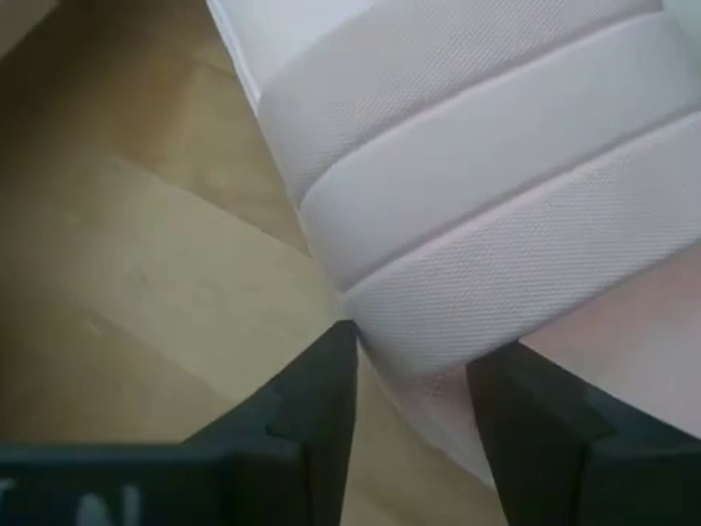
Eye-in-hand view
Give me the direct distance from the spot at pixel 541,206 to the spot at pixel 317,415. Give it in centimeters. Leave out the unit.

5.7

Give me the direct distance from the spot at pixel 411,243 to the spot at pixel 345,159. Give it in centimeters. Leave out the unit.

2.2

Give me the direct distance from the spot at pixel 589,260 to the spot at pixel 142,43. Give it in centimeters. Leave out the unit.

19.0

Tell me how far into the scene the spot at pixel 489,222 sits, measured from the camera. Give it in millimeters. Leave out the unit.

89

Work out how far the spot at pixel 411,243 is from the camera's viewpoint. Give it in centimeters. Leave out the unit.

9.3

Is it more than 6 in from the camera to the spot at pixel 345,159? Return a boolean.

false

